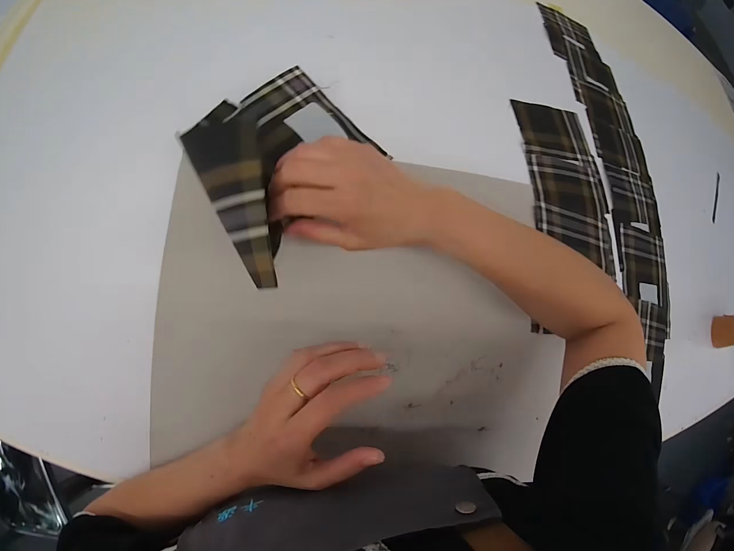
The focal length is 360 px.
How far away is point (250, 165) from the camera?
0.802 ft

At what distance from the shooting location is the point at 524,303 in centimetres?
30.1

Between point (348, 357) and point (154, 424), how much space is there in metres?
0.226

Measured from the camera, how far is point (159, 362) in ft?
0.970

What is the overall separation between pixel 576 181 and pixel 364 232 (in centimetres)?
35.0

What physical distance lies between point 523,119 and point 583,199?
0.452 ft

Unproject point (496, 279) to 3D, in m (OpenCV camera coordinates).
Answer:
(0.113, 0.003, 0.294)

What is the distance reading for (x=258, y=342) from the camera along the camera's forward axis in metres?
0.309

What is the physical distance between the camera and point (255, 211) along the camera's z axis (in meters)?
0.243

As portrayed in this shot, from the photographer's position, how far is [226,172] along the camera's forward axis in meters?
0.249

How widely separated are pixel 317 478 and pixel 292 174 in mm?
221

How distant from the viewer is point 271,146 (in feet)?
1.004

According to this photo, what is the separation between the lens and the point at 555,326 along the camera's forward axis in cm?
29.8

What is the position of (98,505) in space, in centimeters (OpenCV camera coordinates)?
(-24.6, 22.8, 21.3)

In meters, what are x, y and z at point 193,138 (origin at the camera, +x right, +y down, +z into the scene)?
(-0.142, -0.117, 0.257)

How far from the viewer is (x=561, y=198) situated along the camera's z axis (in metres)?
0.412
